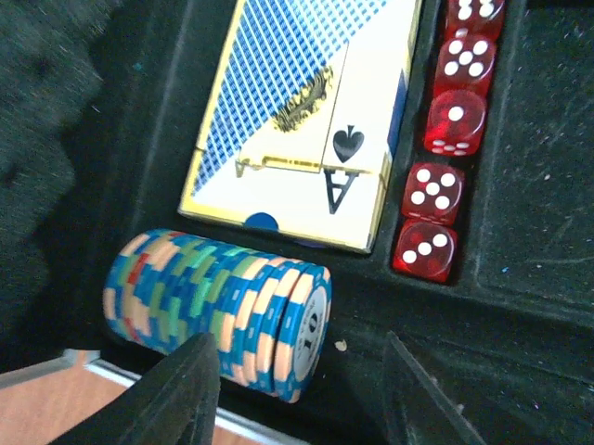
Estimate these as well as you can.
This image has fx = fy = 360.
1. Which way does the dice at 425,246 slide in the picture if it's pulled away from the chip at 302,333, left or right?
right
2. Which should a helper touch first if told to work through the objects from left to right in this photo, the chip at 302,333 or the dice at 425,246?
the chip
3. If objects were handed over in order from the top of the image to the bottom, which of the chip at 302,333 or the dice at 425,246 would be handed over first?
the dice
